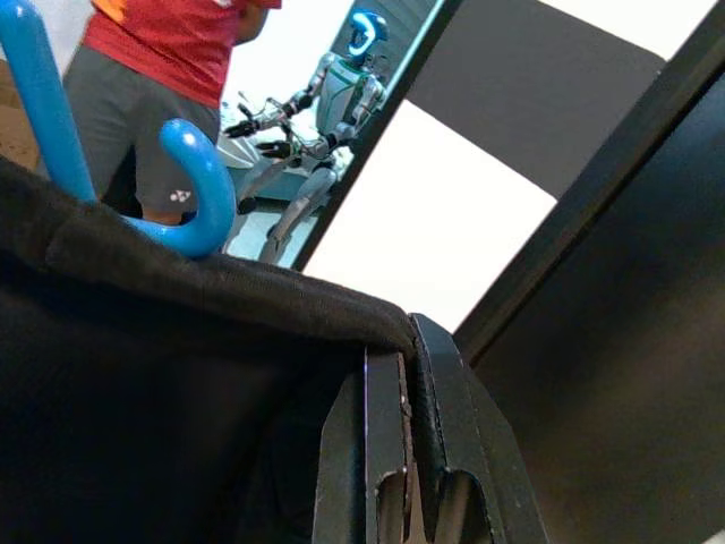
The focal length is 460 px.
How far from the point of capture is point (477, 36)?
712mm

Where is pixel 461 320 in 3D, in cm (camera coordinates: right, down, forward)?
(17.3, 9.3, 78.8)

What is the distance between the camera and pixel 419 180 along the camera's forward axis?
31.14 inches

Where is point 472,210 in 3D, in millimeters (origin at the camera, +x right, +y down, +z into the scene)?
(184, -94, 751)

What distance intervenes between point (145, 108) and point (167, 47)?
15.3 centimetres

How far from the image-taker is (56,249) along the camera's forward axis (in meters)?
0.07

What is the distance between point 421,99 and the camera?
771 mm

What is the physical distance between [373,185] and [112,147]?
2.297ft

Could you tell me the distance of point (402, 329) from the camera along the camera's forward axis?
0.09 m

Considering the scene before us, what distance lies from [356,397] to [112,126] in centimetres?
122.1

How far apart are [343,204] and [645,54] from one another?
52.2 cm

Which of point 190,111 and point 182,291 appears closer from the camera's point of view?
point 182,291

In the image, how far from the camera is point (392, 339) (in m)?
0.09

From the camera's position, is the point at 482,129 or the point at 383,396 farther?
the point at 482,129

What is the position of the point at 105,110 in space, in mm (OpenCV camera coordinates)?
(-604, -369, 1066)

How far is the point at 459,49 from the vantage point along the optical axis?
2.392ft

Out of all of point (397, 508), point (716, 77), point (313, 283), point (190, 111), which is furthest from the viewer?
point (190, 111)

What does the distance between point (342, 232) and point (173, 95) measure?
1.973 feet

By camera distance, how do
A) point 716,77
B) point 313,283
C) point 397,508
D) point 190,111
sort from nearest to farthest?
point 397,508
point 313,283
point 716,77
point 190,111

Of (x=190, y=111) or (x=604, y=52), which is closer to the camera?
(x=604, y=52)

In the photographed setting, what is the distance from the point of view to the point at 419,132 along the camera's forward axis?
78.1 centimetres

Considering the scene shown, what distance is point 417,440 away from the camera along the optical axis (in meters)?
0.07

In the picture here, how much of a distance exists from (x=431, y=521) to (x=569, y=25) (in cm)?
74.8
